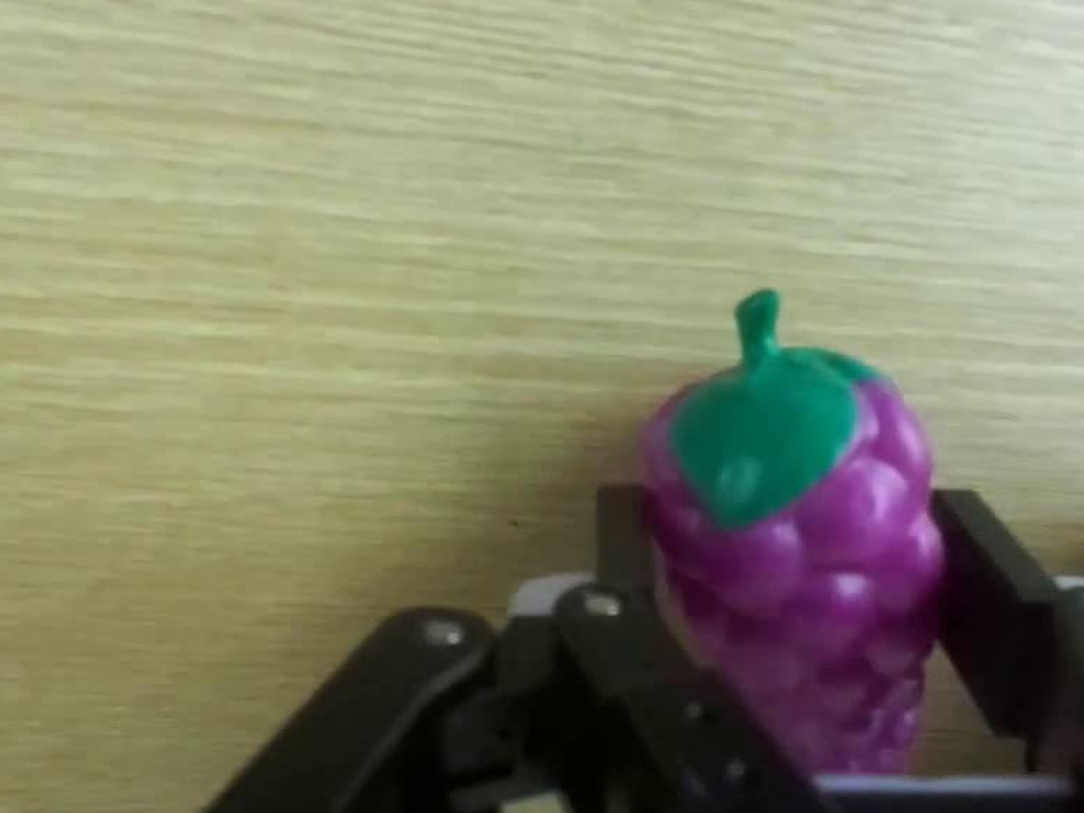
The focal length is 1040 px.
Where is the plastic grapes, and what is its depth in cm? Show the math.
Pixel: (815, 586)
Endpoints: (659, 557), (933, 516)
Size in the image = √((933 − 659)² + (557 − 516)²) = 277 px
Actual size ≈ 3.8 cm
Distance = focal length × actual size / size in the image = 1040 × 3.8 / 277 = 14.3 cm
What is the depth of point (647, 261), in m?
0.175
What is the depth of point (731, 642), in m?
0.144
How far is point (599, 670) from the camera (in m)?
0.110
